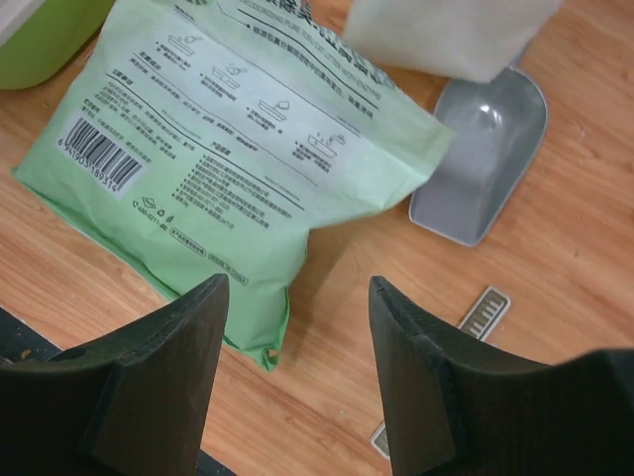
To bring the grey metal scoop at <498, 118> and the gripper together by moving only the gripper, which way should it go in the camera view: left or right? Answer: right
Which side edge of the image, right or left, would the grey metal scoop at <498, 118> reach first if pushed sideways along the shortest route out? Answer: right
